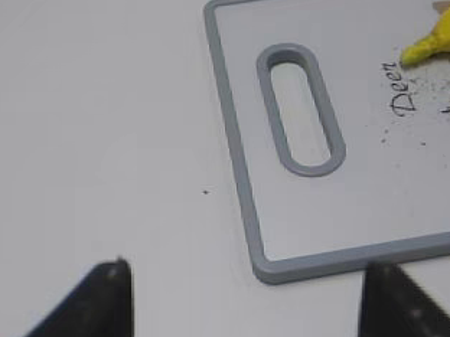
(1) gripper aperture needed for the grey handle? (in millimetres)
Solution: 41
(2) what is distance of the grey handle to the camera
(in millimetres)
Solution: 478
